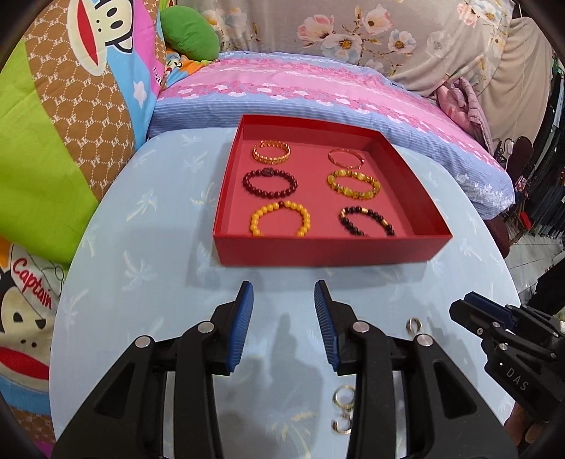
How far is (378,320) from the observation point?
0.18 metres

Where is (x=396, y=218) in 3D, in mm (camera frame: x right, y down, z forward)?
(152, -15, 263)

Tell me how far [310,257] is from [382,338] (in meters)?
0.12

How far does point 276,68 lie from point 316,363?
85.2cm

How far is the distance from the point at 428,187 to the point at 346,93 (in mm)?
391

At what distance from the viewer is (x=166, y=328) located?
15.2 centimetres

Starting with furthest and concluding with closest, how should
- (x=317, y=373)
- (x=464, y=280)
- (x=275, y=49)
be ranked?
(x=275, y=49) → (x=464, y=280) → (x=317, y=373)

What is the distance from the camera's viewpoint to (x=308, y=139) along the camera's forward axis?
13.68 inches

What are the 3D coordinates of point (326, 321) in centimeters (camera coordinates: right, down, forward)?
(2.0, 4.2, 9.2)

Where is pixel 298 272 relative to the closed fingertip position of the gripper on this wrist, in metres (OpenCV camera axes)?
(0.015, 0.006, 0.072)

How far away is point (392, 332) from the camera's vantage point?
0.17 metres

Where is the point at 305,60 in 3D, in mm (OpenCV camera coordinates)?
(115, -829, 827)

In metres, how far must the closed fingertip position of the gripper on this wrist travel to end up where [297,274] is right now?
0.07

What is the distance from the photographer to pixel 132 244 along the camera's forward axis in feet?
0.65

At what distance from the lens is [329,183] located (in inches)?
11.39

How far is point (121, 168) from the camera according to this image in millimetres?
282

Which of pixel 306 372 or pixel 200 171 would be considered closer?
pixel 306 372

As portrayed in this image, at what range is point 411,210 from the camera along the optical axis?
25.7 centimetres

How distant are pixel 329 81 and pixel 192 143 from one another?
1.849ft

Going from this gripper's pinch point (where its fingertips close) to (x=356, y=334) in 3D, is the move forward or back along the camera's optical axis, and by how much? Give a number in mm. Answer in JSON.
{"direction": "back", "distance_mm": 59}

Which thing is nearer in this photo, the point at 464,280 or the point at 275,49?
the point at 464,280

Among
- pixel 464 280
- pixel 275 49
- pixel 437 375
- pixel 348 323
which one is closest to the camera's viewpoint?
pixel 437 375

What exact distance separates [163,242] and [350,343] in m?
0.20

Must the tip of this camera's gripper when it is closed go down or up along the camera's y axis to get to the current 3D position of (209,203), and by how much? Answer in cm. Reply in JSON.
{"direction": "up", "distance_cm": 6.5}

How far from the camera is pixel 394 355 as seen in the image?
0.210 feet

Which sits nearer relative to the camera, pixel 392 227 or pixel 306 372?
pixel 306 372

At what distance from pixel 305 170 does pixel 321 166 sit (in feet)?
0.10
